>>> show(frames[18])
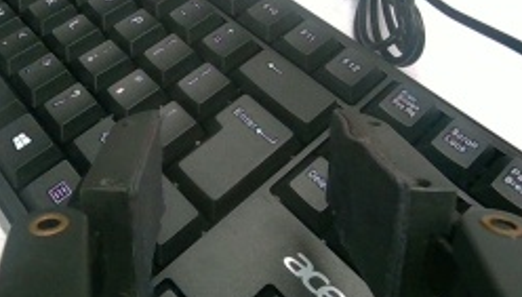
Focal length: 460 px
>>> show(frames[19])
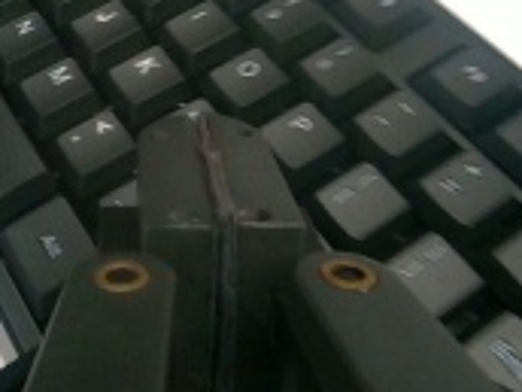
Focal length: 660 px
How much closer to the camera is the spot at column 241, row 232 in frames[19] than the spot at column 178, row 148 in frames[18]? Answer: 6.1 centimeters
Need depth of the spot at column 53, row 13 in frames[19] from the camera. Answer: 16.0 centimeters
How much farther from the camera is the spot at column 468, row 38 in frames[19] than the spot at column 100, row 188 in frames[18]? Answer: 9.4 centimeters
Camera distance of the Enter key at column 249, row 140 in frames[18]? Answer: 14.0 centimeters
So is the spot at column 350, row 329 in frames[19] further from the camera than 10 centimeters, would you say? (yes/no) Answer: No
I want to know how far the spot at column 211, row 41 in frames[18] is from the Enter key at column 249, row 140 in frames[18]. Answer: 4.2 centimeters
